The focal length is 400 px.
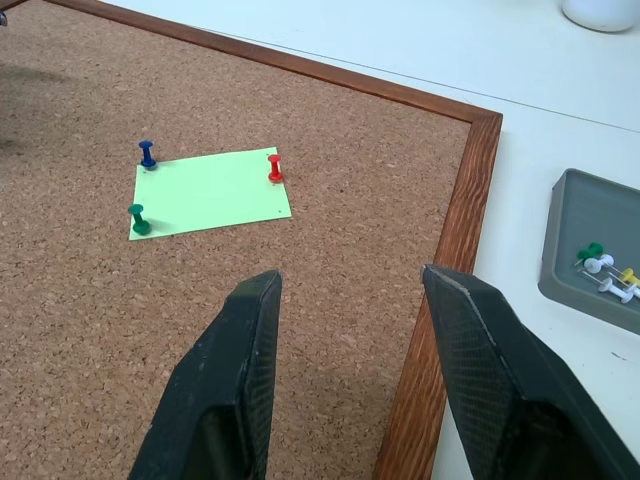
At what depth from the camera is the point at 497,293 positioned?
78 mm

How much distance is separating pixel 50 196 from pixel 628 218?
31.4 cm

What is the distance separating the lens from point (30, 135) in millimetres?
222

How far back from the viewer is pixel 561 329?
18.5 cm

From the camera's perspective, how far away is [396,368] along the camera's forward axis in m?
0.155

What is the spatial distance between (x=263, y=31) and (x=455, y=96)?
16.9cm

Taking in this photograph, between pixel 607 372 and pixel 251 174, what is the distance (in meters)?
0.195

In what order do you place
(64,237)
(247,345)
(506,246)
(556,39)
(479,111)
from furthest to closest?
(556,39)
(479,111)
(506,246)
(64,237)
(247,345)

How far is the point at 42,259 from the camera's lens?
0.571ft

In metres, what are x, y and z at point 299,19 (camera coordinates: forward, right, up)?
(0.351, -0.012, 0.201)

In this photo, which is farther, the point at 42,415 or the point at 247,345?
the point at 42,415

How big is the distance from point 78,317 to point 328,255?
10.9cm

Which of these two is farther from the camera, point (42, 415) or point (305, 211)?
point (305, 211)

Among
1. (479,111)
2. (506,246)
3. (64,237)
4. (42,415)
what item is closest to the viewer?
(42,415)

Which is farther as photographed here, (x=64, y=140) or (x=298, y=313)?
(x=64, y=140)

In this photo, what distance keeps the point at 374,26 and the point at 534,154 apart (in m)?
0.190

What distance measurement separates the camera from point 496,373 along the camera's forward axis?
0.065m

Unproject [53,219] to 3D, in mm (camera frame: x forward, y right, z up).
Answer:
(187, -124, 11)

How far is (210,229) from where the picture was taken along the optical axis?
19.0 cm

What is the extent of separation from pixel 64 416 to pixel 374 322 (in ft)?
0.394

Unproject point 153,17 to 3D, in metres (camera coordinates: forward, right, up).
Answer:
(0.311, -0.127, 0.180)

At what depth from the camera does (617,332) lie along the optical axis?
0.187 meters

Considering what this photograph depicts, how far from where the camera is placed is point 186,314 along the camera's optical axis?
16.3 centimetres
